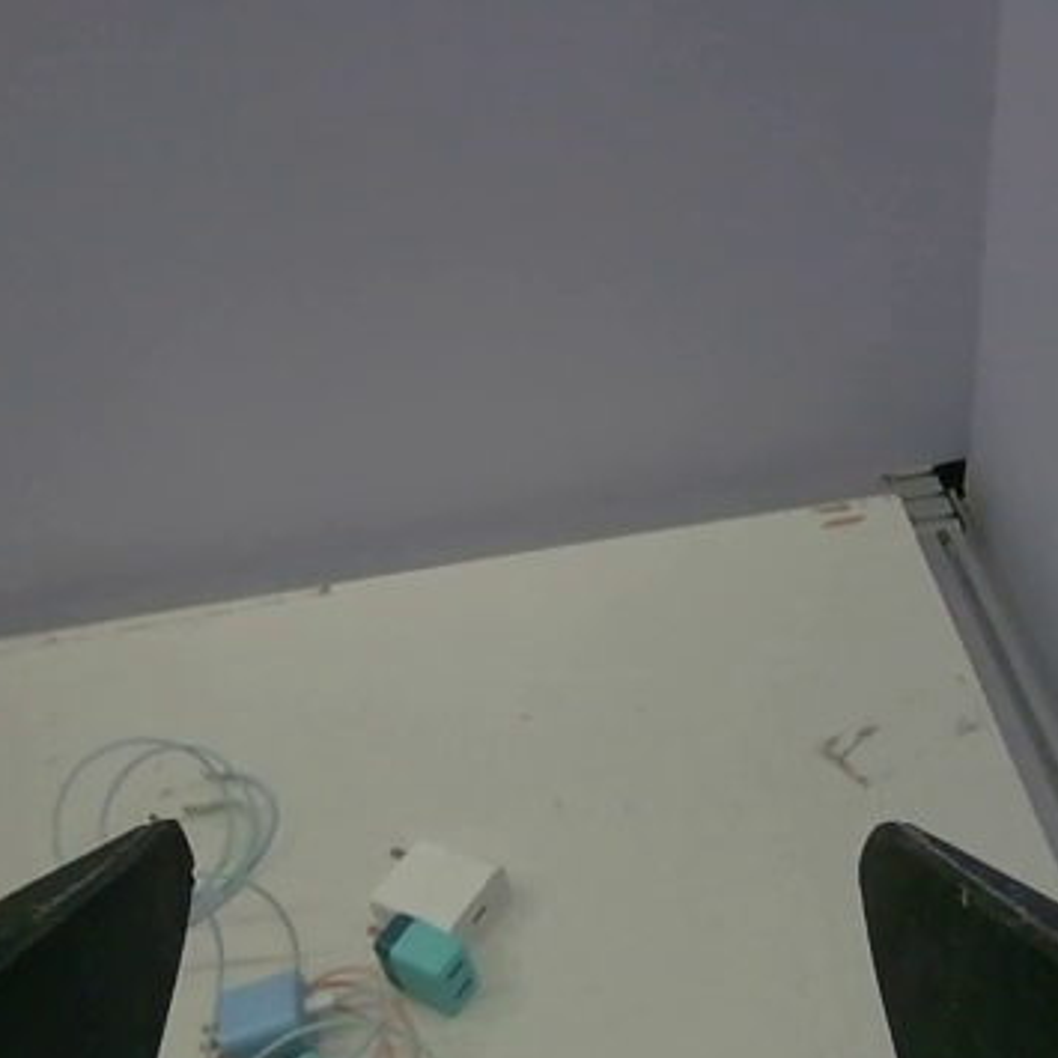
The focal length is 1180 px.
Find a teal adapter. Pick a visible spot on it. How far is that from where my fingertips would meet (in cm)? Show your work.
Where the fingertips would meet: pixel (522, 848), depth ~ 14.9 cm
Teal adapter: pixel (427, 964), depth ~ 59.7 cm
Forward = object depth - fingertip depth = 59.7 - 14.9 = 44.8 cm
Right of the fingertips ~ -5.3 cm
Down from the fingertips ~ 11.3 cm
Distance = sqrt(forward**2 + right**2 + down**2) = sqrt(44.8**2 + (-5.3)**2 + 11.3**2) = 46.5 cm
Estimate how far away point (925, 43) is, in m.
0.704
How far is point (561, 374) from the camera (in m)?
0.848
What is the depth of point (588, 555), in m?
0.888
